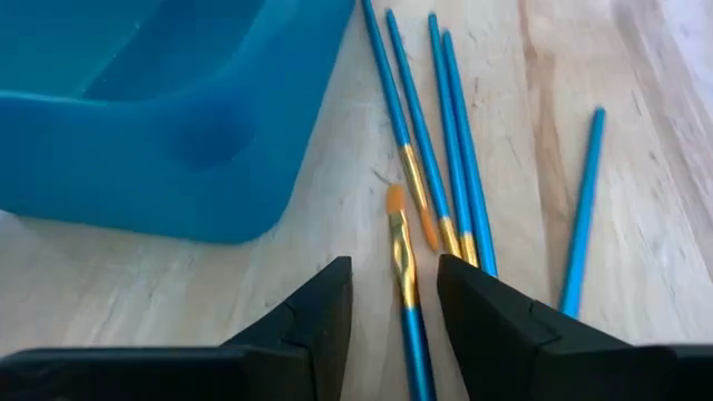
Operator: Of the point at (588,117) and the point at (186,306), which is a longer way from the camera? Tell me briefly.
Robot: The farther one is the point at (588,117).
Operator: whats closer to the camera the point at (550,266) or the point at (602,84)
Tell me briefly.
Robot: That's the point at (550,266).
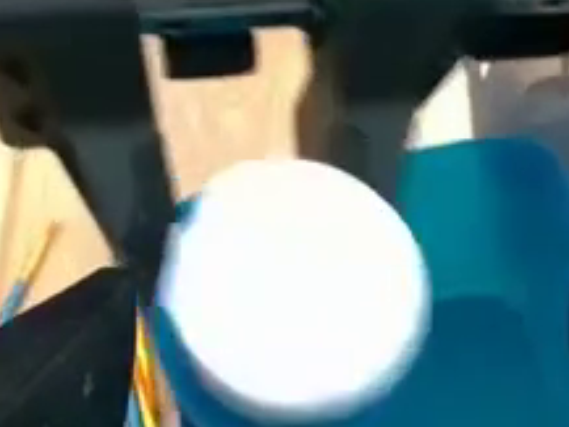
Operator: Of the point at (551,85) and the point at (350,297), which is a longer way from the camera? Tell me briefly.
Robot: The farther one is the point at (551,85).
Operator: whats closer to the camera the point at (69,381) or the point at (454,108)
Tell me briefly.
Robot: That's the point at (69,381).
